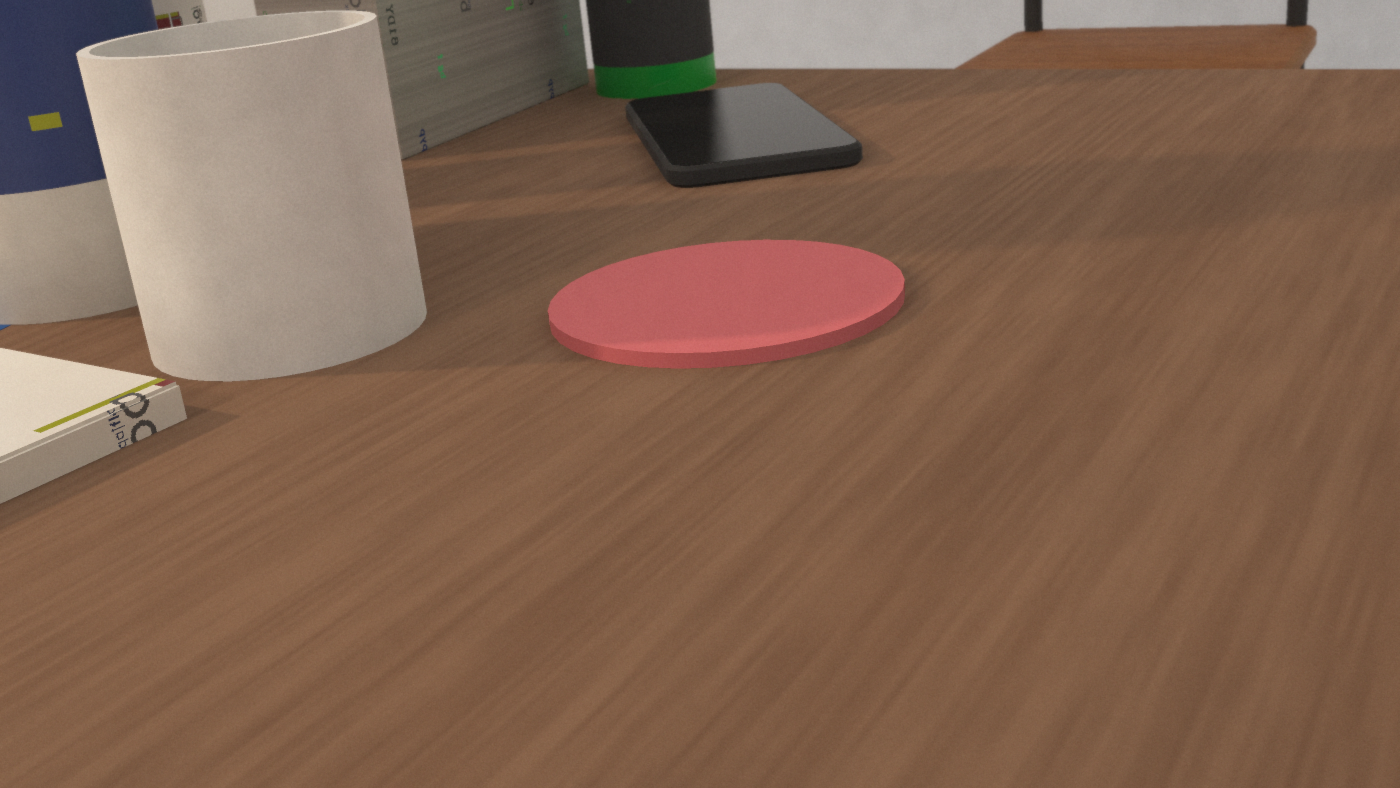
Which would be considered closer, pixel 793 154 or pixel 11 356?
pixel 11 356

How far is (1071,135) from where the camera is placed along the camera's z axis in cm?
54.9

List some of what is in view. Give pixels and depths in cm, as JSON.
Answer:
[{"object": "coaster", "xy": [726, 303], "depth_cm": 38.7}]

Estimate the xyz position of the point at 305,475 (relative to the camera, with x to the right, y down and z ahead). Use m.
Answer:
(-0.085, 0.018, 0.316)

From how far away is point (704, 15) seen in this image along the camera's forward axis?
2.325ft

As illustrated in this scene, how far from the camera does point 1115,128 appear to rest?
1.814 feet

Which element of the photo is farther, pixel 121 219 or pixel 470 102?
pixel 470 102

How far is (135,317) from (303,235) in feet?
0.334

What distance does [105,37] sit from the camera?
1.406 ft

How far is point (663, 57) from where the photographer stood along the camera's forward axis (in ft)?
2.295

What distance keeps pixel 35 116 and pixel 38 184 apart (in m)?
0.020

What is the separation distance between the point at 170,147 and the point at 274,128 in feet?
0.083

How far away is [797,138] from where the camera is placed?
55.0 cm

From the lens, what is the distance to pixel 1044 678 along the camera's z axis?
0.219 meters

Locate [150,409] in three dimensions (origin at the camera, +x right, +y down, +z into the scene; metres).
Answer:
(-0.130, 0.004, 0.345)

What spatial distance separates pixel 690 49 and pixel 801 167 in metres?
0.199

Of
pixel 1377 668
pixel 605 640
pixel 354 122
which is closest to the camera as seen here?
pixel 1377 668

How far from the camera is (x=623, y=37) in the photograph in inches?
27.48
